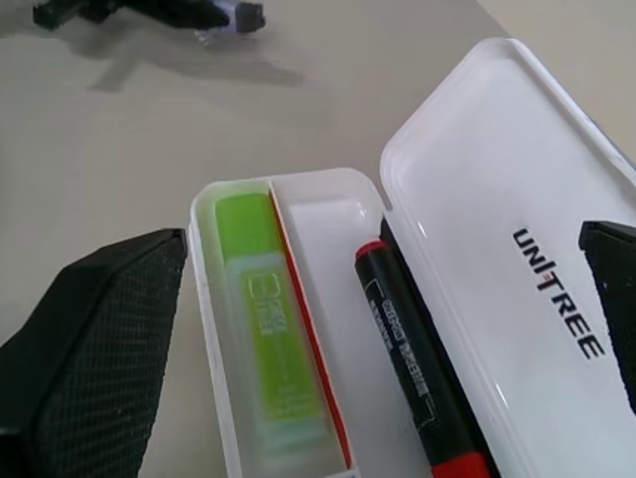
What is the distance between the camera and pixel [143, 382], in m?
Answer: 0.083 m from the camera.
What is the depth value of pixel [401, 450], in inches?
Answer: That's 8.4 in.
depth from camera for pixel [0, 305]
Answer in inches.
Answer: Close to 9.3 in.
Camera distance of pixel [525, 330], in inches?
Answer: It's about 7.8 in away.
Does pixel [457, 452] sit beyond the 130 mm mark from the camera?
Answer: Yes
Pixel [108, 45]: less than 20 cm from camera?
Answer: No
